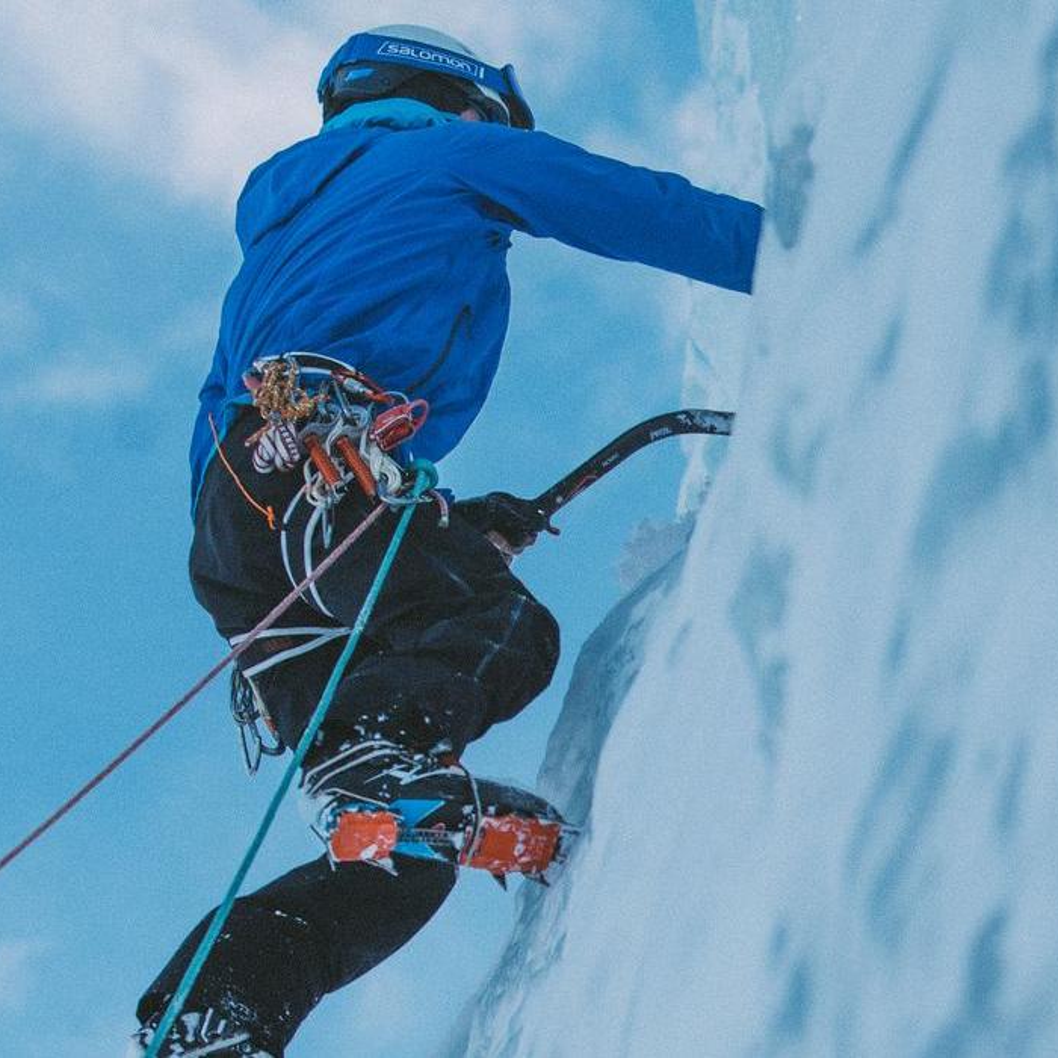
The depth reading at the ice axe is 3.20 m.
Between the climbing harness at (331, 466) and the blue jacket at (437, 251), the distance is 0.42 m.
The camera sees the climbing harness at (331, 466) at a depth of 2.88 m.
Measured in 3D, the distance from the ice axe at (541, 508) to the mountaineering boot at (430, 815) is 0.56 m.
